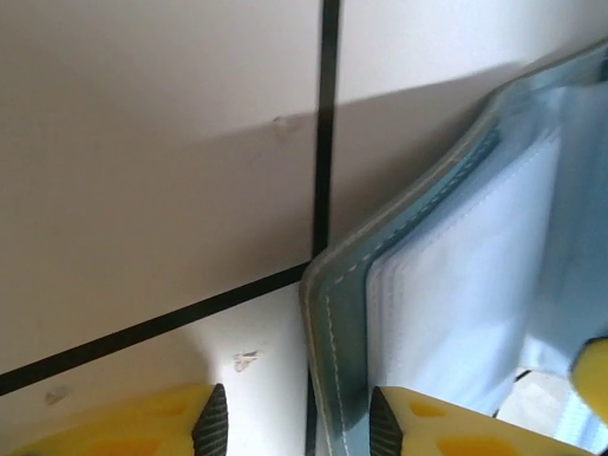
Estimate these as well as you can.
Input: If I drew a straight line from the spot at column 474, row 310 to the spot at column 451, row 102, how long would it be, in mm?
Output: ~54 mm
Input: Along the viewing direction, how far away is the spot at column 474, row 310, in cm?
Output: ~11.9 cm
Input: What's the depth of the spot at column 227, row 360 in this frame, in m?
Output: ~0.092 m
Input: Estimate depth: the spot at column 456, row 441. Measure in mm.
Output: ~70 mm
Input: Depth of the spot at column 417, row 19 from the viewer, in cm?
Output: ~8.1 cm
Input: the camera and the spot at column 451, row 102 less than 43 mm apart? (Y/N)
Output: N
